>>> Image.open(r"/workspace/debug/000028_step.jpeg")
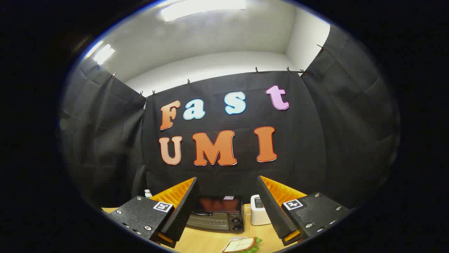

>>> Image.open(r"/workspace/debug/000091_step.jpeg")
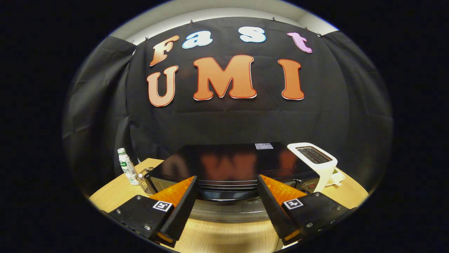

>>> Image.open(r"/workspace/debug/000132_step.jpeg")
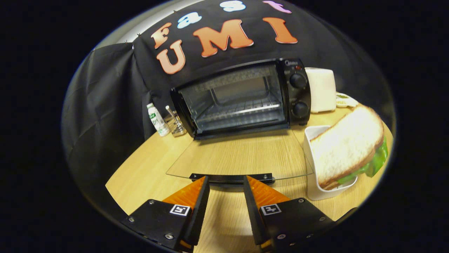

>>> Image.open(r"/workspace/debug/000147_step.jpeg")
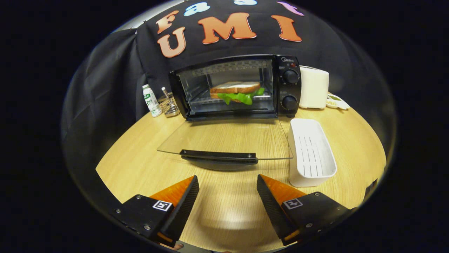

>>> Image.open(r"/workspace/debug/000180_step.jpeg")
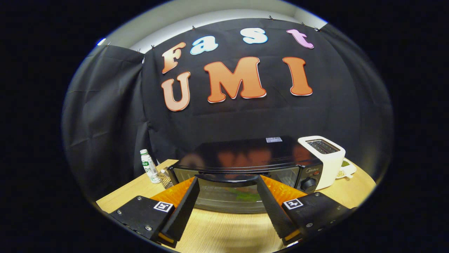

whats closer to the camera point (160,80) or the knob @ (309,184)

knob @ (309,184)

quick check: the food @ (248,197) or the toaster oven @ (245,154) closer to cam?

food

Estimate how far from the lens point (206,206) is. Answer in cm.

21.8

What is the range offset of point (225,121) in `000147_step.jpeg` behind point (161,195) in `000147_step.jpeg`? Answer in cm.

23.6

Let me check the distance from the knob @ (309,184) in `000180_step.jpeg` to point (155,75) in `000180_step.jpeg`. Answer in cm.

113.8

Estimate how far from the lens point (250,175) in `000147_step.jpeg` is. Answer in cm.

18.0

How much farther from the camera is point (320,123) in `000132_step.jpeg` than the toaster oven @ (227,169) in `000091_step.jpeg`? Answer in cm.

4.4

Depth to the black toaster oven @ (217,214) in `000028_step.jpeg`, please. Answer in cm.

32.5

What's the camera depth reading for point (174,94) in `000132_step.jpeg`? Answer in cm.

25.0

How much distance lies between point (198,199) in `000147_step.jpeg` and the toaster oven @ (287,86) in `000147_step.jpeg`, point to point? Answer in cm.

31.3

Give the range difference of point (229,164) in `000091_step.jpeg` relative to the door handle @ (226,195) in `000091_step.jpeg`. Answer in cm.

7.4

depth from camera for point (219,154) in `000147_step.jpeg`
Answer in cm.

18.7

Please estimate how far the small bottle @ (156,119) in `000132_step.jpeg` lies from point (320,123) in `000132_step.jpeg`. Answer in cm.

61.0

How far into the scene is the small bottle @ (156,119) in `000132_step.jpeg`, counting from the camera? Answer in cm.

44.8

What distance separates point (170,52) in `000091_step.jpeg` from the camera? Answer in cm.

53.9

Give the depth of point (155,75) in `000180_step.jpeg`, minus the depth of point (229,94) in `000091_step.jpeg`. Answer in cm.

14.5

